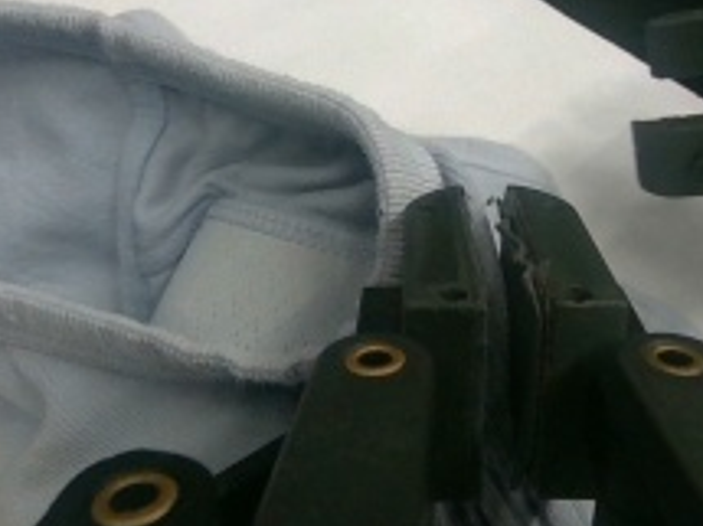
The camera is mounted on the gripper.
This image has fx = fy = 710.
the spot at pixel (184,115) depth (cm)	16.9
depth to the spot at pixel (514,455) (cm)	9.0
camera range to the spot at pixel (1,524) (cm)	18.6
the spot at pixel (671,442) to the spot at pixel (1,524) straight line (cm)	17.7
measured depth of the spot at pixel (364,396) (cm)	6.8
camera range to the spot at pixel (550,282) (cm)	8.3
